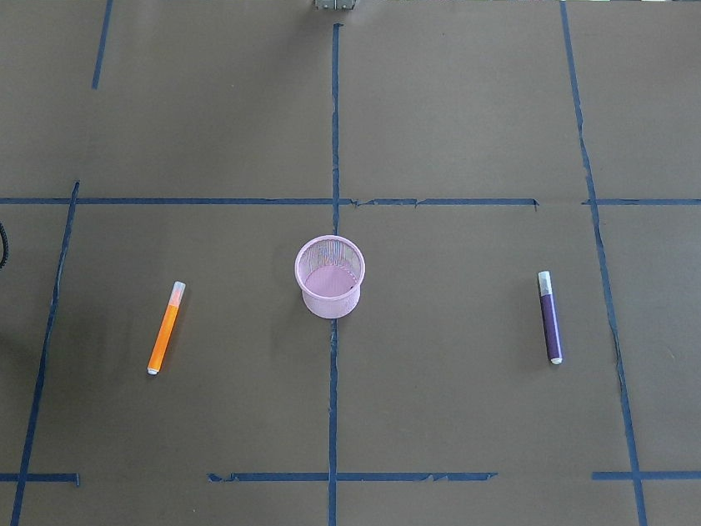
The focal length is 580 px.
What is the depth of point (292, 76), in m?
0.981
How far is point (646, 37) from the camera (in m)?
1.023
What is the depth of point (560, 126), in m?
0.952
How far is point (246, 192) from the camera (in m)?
0.901
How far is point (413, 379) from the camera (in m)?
0.799
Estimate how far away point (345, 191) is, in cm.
90.3
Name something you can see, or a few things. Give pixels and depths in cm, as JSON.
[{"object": "purple highlighter pen", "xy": [551, 326], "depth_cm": 82.4}]
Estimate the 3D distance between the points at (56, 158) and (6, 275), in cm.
20.4
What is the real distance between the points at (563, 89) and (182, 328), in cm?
72.7
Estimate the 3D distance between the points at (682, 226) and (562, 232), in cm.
18.7
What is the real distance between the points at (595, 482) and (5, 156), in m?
0.993
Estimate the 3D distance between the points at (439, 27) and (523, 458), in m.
0.726
